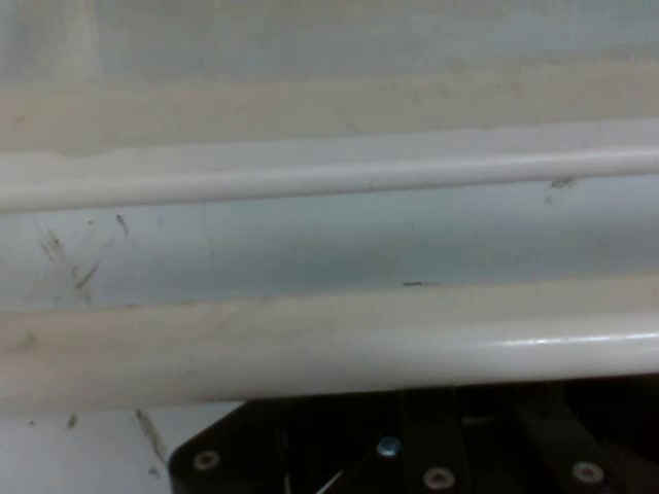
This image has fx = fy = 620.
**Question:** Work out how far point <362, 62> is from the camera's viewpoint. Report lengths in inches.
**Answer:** 11.4

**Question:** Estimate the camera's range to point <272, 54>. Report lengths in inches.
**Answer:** 11.5

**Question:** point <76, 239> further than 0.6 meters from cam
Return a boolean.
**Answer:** False

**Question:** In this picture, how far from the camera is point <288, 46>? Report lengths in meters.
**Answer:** 0.293

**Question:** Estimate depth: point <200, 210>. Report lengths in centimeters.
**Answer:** 26.1

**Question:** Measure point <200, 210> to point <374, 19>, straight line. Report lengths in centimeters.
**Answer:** 12.5

